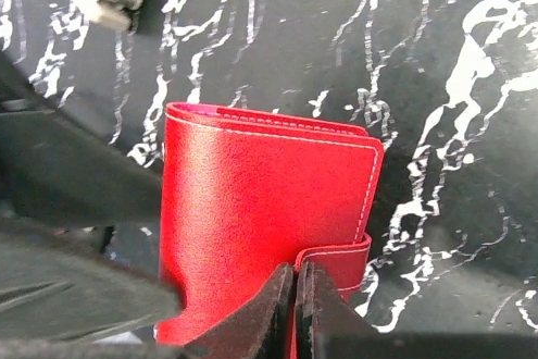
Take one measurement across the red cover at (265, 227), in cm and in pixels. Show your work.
Real size ≈ 7.1 cm
Edge pixels: (160, 222), (363, 233)
Size in the image = √((363 - 160)² + (233 - 222)²) = 203 px
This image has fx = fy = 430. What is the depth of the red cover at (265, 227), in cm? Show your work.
Distance from the camera = focal length · real size / size in the image = 430 · 7.1 / 203 = 15.0 cm
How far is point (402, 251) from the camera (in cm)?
23.9
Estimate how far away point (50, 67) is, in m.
0.376
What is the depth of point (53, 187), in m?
0.189
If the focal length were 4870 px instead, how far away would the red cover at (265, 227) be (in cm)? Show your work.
Distance from the camera = focal length · real size / size in the image = 4870 · 7.1 / 203 = 170.3 cm
